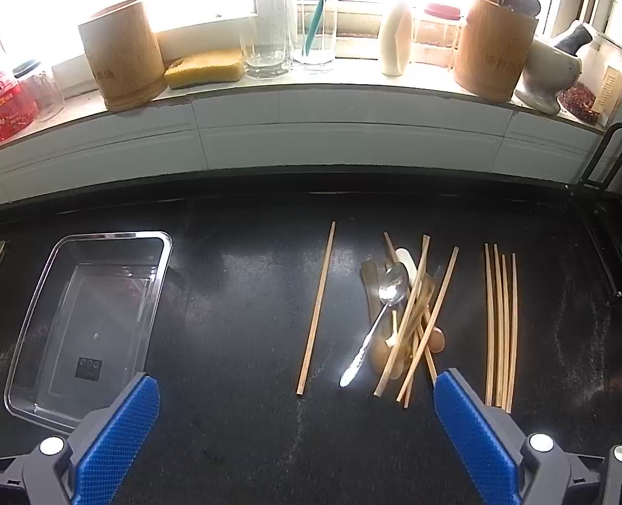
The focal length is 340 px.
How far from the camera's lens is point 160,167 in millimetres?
476

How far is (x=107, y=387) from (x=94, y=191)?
0.330 metres

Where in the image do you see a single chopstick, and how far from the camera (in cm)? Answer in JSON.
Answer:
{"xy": [317, 306], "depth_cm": 39.8}

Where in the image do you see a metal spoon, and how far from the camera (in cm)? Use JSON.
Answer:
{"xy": [375, 320], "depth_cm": 38.6}

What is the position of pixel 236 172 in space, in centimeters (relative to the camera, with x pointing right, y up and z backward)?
(-11.0, 12.0, -48.8)

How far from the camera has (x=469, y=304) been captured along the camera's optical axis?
40.3 cm

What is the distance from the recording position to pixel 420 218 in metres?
0.486

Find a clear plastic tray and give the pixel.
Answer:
[93, 325]

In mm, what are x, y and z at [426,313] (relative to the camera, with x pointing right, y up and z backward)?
(138, -70, -383)

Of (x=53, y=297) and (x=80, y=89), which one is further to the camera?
(x=80, y=89)

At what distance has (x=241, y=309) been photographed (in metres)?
0.398

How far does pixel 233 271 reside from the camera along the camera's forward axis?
16.95 inches

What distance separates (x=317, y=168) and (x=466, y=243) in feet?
0.800

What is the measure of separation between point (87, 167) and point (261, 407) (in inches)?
17.82

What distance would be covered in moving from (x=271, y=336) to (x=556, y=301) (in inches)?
16.19

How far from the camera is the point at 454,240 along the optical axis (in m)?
0.464

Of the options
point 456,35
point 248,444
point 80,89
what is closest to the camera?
point 248,444

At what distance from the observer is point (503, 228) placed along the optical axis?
48.2cm

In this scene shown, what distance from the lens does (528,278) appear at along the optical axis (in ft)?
1.400

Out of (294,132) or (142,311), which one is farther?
(294,132)
